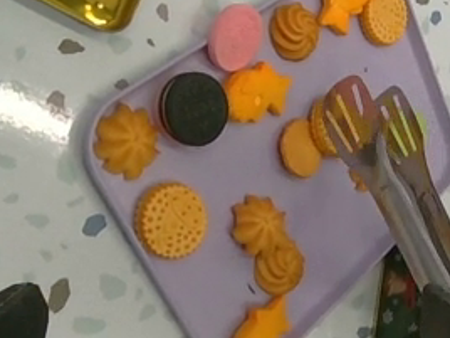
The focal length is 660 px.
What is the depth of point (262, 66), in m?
0.44
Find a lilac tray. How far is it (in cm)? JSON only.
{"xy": [334, 224], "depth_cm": 50.7}
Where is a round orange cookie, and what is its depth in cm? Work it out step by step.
Location: (172, 211)
Endpoints: (171, 182), (171, 258)
Size in the image = 258 - 182 = 76 px
Actual size ≈ 4.7 cm
Distance = focal length · actual size / size in the image = 660 · 4.7 / 76 = 40.8 cm
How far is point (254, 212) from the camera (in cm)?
44.4
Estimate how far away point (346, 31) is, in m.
0.49
